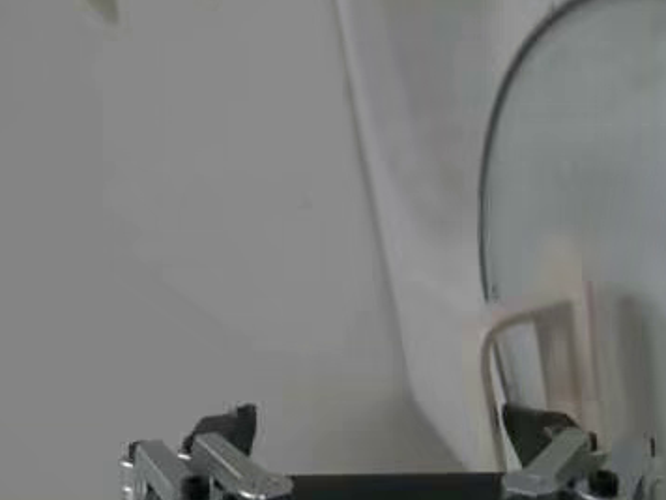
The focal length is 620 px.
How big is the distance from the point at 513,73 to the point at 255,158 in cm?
38.4

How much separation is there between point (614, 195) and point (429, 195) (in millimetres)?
225

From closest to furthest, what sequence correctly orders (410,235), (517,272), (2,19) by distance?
(517,272) → (410,235) → (2,19)

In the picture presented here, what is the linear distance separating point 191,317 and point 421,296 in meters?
0.255

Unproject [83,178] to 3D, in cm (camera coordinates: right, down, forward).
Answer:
(-25.2, -7.1, 62.9)

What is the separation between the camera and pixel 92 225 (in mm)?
636

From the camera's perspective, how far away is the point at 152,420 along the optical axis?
672 millimetres

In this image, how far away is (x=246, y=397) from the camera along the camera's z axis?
0.687 meters

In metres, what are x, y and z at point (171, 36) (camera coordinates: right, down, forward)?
(-0.162, -0.213, 0.628)

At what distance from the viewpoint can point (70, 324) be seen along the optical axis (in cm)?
64.4

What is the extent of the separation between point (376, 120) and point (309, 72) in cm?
11.7

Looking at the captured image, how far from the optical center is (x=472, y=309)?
0.442 metres

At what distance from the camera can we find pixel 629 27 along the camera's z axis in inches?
9.05

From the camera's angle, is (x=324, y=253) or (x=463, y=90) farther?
(x=324, y=253)

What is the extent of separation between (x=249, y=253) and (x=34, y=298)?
0.224 meters

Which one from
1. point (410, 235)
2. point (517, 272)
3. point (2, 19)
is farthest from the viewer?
point (2, 19)

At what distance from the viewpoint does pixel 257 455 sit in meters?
0.698

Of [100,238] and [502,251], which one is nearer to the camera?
[502,251]

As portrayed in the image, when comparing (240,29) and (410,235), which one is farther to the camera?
(240,29)

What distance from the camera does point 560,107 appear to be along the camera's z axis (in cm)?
28.2

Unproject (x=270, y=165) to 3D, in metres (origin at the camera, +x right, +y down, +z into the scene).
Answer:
(-0.066, -0.088, 0.660)

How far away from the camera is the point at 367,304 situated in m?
0.698

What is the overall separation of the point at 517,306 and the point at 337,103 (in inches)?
14.42
